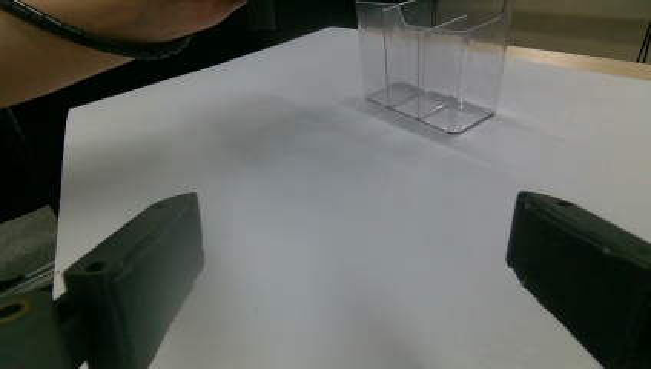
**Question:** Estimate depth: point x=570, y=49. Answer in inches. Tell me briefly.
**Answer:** From where the picture was taken, point x=570, y=49 is about 49.8in away.

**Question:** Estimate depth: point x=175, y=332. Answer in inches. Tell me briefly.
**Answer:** From where the picture was taken, point x=175, y=332 is about 6.9in away.

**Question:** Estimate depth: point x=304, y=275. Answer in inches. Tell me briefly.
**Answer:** From where the picture was taken, point x=304, y=275 is about 7.6in away.

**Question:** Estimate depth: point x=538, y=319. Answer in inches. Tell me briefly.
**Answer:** From where the picture was taken, point x=538, y=319 is about 5.9in away.

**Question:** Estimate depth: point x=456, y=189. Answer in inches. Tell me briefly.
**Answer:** From where the picture was taken, point x=456, y=189 is about 9.0in away.

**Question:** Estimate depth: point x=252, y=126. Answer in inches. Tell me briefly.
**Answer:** From where the picture was taken, point x=252, y=126 is about 14.2in away.

